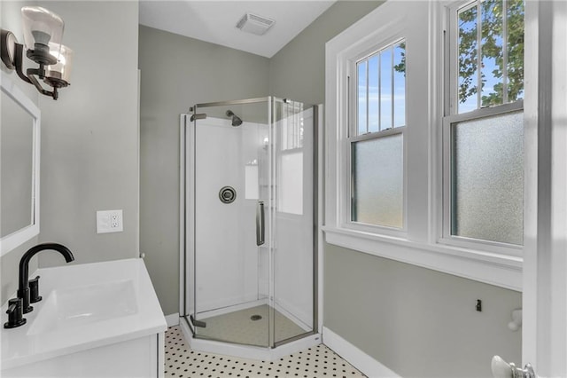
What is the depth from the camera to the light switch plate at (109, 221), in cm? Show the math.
Opposite edges: (96, 222), (123, 222)
Real span parallel to the image plane: about 16.1 cm
Apparent span = 123 - 96 = 27 px
Focal length: about 290 px
Depth = focal length * real span / apparent span = 290 * 16.1 / 27 = 172.9 cm
